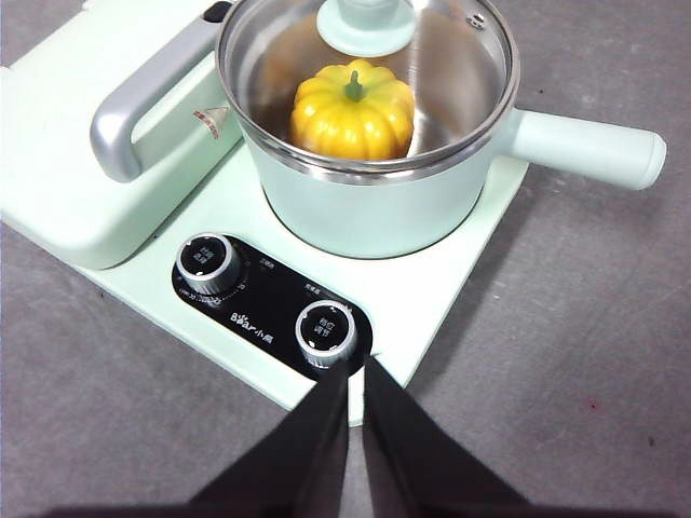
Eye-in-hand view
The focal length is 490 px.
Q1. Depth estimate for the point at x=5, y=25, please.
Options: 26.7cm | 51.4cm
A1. 51.4cm

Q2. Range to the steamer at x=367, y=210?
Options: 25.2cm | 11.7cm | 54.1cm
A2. 25.2cm

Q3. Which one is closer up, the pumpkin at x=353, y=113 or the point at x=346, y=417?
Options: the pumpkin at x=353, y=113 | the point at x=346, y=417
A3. the point at x=346, y=417

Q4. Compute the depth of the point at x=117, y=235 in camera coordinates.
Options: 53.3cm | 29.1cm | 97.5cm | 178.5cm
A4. 29.1cm

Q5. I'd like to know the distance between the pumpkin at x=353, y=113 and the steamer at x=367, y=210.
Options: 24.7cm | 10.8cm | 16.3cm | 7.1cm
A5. 7.1cm

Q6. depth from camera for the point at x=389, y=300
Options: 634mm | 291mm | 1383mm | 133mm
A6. 291mm

